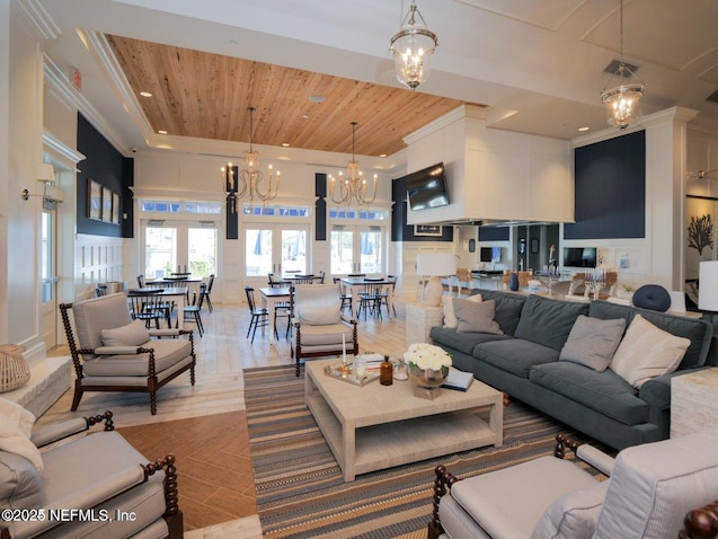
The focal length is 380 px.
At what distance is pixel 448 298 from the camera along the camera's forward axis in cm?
461

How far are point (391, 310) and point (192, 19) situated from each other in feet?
20.5

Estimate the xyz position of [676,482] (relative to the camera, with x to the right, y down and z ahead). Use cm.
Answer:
(70, 47, 83)

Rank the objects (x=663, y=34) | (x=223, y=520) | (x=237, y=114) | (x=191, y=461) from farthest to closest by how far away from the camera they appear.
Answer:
(x=237, y=114) > (x=663, y=34) > (x=191, y=461) > (x=223, y=520)

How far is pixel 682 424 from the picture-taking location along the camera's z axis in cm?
229

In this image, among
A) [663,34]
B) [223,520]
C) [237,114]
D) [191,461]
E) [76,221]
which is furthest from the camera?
[237,114]

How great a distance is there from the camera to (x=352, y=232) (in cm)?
1086

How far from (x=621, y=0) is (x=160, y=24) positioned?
4493 mm

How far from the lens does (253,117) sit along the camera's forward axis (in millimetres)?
7125

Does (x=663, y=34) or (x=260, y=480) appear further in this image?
(x=663, y=34)

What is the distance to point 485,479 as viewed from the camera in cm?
154

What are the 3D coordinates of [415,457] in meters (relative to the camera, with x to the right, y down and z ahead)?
(0.37, 1.23, 2.47)

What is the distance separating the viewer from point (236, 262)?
9.71m

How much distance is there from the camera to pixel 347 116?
6954mm

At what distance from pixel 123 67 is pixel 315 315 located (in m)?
4.24

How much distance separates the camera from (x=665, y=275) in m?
5.63

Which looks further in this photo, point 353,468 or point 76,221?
point 76,221

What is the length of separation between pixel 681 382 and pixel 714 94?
18.2 ft

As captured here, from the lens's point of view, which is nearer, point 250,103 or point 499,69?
point 499,69

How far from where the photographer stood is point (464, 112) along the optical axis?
6.31 m

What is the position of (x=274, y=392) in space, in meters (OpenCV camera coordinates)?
(-0.84, 1.23, 3.75)

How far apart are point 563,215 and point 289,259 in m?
6.63

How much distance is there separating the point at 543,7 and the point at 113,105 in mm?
6107
